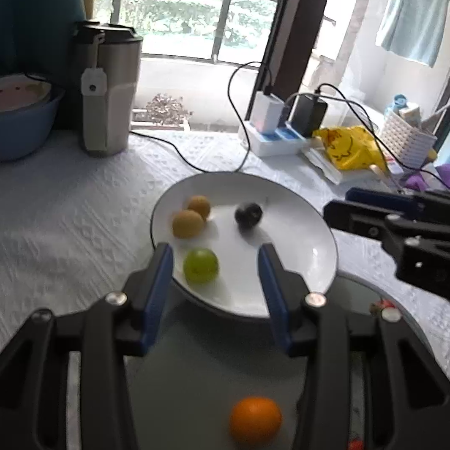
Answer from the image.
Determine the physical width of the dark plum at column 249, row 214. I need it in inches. Approximately 1.1in.
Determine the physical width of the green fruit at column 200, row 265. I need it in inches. Approximately 1.1in.
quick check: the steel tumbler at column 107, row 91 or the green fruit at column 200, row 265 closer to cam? The green fruit.
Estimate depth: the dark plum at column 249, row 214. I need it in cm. Approximately 24.9cm.
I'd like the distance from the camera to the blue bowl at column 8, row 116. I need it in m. Approximately 0.204m.
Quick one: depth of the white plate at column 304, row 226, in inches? Approximately 10.5in.
